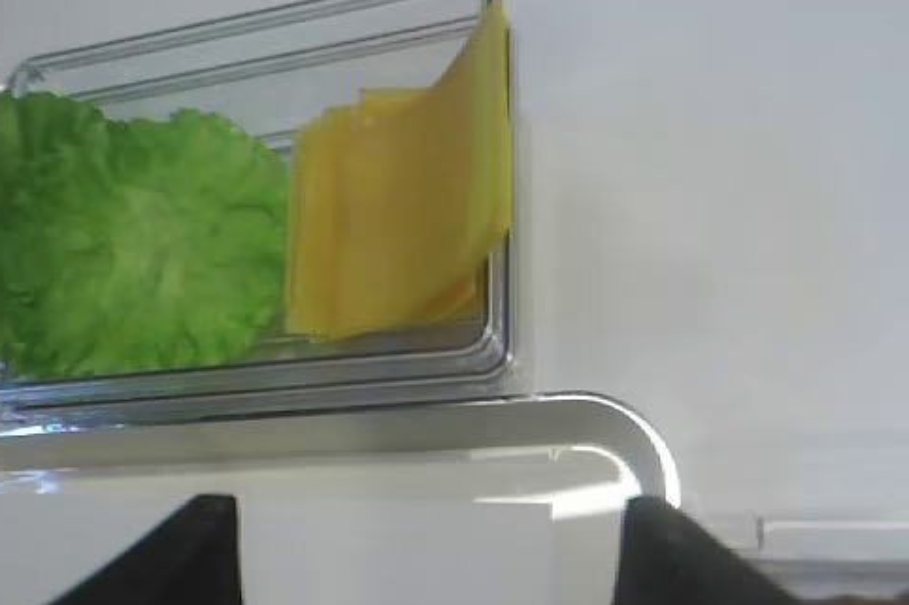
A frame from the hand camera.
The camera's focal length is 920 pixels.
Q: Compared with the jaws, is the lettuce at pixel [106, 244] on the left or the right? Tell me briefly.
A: It's left for the lettuce at pixel [106, 244].
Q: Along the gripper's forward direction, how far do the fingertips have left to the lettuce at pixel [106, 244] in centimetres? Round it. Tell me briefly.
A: 24 centimeters.
